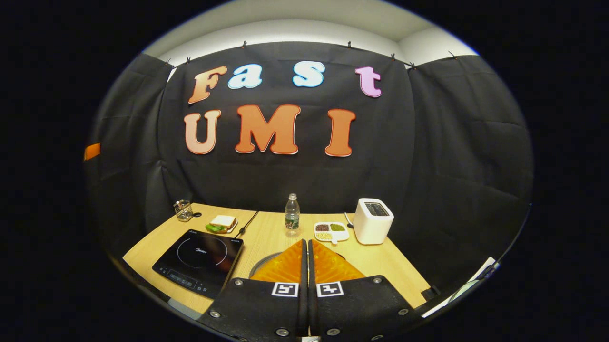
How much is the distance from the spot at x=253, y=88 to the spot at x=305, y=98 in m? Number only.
0.320
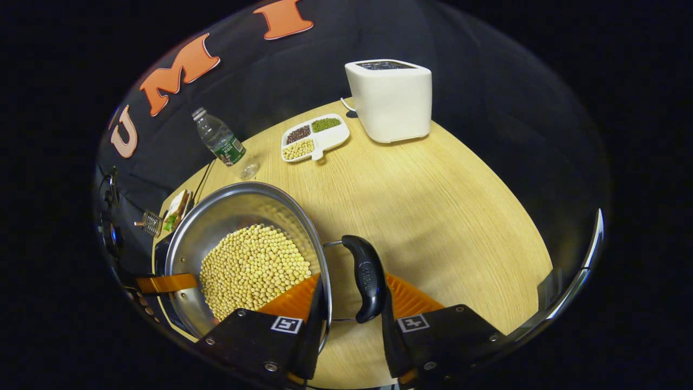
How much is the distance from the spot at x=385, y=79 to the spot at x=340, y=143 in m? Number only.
0.173
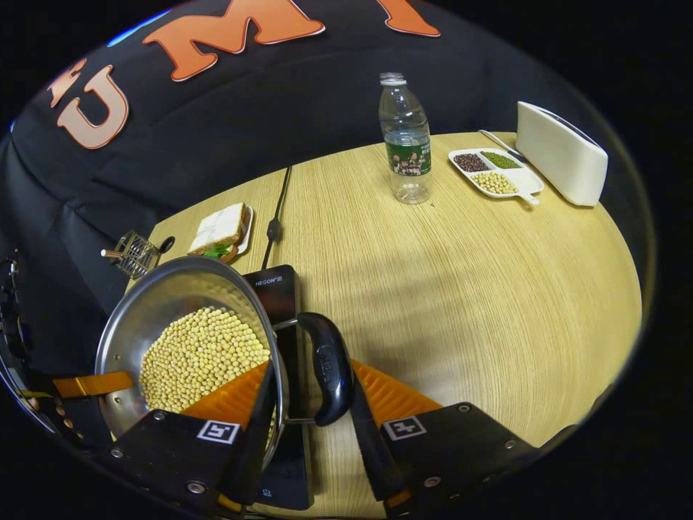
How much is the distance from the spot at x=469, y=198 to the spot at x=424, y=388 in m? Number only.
0.321
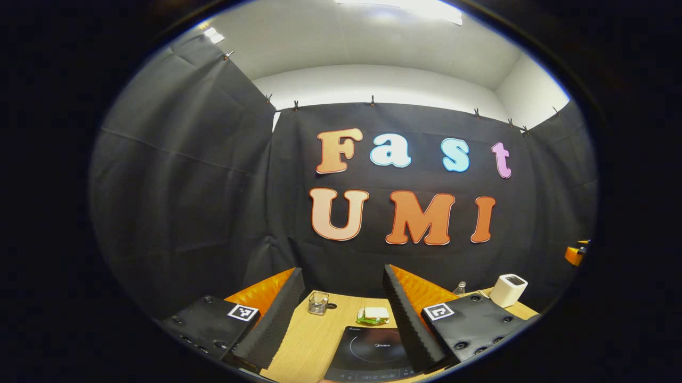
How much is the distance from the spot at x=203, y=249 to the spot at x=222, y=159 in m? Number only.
0.445
